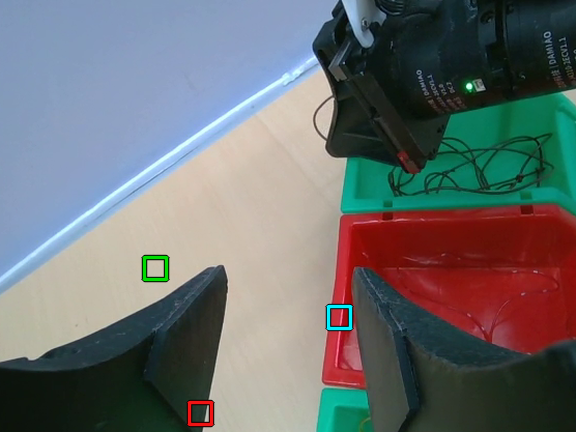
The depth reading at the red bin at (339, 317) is ten inches.
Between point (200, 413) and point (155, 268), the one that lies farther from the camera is point (155, 268).
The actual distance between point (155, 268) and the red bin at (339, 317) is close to ten inches.
